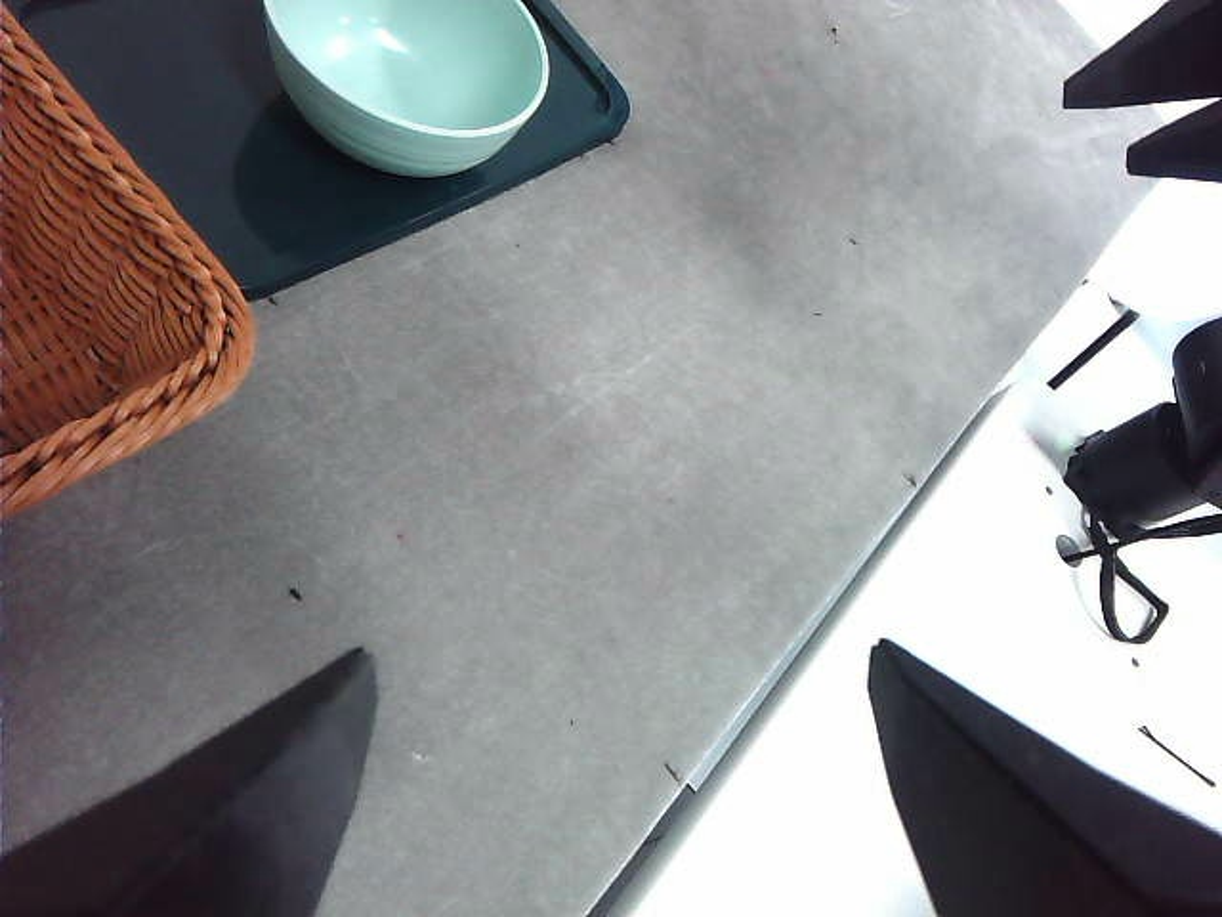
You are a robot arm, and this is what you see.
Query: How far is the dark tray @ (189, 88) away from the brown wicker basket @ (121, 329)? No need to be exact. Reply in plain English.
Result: Looks like 14 centimeters.
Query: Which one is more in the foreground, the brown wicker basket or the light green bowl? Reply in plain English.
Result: That's the brown wicker basket.
